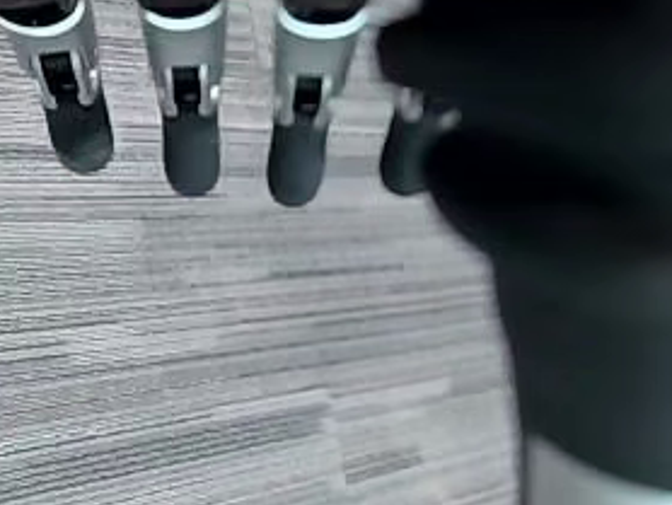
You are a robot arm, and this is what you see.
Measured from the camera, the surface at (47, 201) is 0.634 m away.
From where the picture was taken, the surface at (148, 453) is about 0.629 m away.
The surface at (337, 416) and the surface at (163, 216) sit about 0.265 m from each other.
